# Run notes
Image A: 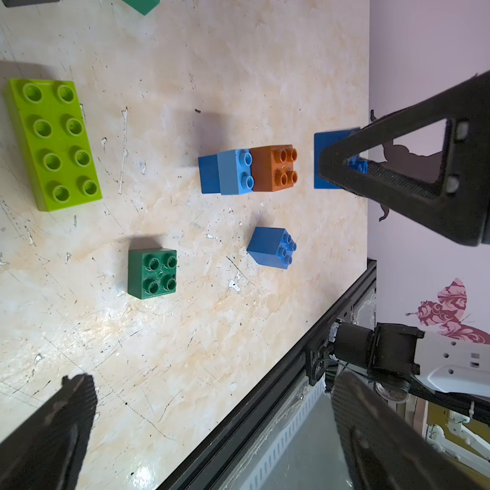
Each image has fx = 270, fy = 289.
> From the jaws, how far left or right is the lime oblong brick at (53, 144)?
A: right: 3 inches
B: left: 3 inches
B
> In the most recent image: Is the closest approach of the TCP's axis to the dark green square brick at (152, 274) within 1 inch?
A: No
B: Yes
A
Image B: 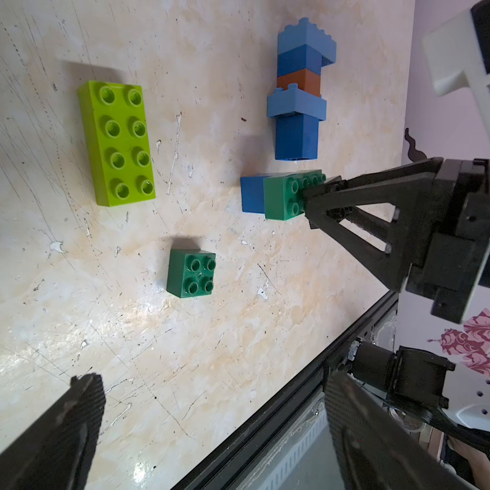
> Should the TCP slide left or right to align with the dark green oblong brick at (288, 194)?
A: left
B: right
B
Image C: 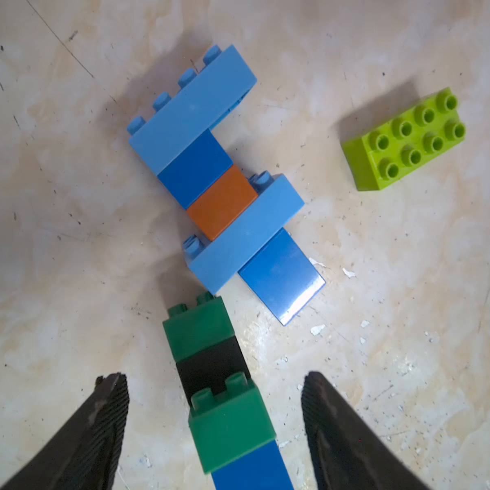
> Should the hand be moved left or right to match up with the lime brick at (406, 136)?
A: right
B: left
A
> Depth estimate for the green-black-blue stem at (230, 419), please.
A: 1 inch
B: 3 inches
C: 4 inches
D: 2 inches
C
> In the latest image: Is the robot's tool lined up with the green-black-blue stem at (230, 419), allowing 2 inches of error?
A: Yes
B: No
A
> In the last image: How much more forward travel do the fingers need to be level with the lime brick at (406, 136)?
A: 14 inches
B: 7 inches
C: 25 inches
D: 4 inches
D
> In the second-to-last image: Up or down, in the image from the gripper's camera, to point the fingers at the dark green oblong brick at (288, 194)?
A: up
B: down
A
